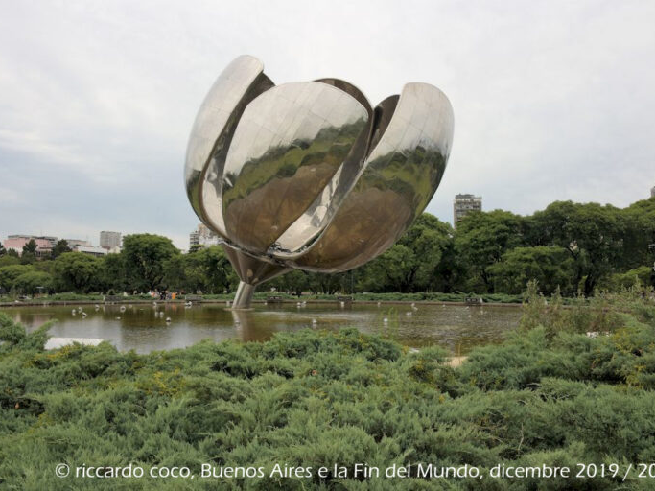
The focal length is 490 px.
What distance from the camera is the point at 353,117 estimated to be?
1106 centimetres

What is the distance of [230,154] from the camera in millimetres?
11640

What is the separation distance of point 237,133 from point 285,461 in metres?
9.76

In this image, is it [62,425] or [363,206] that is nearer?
[62,425]

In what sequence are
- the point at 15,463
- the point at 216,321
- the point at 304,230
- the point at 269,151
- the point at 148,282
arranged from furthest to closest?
1. the point at 148,282
2. the point at 216,321
3. the point at 304,230
4. the point at 269,151
5. the point at 15,463

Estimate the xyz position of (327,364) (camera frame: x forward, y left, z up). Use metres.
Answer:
(5.36, 0.00, -1.29)

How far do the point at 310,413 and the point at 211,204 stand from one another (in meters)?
10.8

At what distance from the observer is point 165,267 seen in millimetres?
48361

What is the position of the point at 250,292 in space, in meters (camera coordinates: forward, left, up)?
(20.70, 3.22, -1.95)

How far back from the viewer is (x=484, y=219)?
46603mm

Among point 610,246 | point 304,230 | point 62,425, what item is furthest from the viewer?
point 610,246

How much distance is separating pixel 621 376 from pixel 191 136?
1126 cm

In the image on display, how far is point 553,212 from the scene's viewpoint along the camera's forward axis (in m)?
43.3

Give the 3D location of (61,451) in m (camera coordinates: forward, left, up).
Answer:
(3.35, 1.81, -1.40)

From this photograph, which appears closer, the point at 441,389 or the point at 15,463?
the point at 15,463

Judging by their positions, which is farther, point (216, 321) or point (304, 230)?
point (216, 321)

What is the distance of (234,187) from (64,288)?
47767 mm

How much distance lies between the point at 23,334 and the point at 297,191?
634 cm

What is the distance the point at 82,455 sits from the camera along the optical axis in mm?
3089

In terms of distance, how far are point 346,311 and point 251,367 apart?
2229 cm

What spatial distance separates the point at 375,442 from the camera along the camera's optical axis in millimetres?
3239

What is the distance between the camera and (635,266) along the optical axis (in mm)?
42841

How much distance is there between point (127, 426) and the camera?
3779 mm
